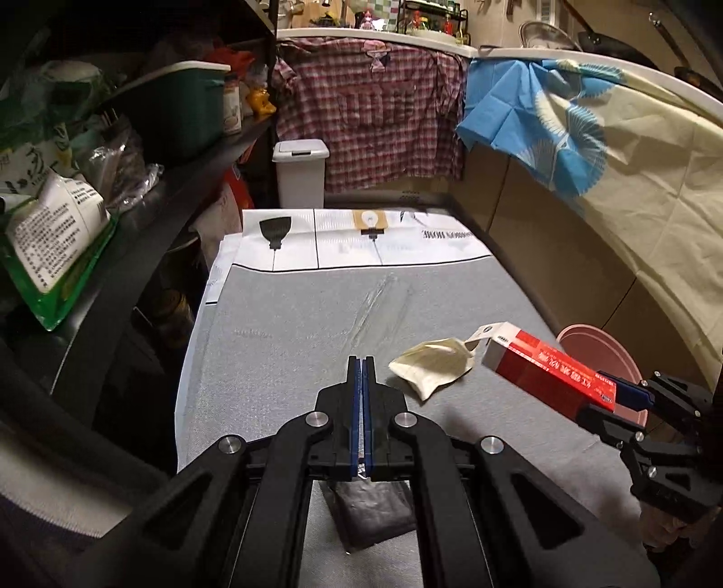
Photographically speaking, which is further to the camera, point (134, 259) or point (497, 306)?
point (497, 306)

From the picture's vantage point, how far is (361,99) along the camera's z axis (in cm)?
89.7

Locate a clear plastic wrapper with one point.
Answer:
(384, 298)

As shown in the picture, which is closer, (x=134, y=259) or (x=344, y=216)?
(x=134, y=259)

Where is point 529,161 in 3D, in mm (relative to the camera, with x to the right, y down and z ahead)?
(480, -382, 624)

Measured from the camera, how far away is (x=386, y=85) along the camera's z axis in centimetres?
86.5

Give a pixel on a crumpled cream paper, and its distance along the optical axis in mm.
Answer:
(433, 369), 265 mm

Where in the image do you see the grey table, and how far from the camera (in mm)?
(280, 343), 294 mm

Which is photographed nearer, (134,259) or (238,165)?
(134,259)

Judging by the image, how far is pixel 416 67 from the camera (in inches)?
32.27

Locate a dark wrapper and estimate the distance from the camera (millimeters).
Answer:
[371,511], 175 millimeters

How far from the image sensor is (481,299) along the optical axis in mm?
373

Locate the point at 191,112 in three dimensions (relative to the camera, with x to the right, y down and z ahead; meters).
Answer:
(-0.260, -0.277, 0.296)

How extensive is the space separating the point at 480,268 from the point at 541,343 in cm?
27.8

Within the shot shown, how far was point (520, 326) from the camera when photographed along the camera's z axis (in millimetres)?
332

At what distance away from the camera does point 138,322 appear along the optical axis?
33.6 centimetres

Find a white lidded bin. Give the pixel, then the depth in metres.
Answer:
(300, 174), 0.873 metres

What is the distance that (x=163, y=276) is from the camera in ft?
1.36

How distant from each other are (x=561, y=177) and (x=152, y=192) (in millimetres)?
809

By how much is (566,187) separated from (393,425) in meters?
0.72

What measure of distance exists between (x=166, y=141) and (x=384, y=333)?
0.42m

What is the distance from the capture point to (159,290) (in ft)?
1.28
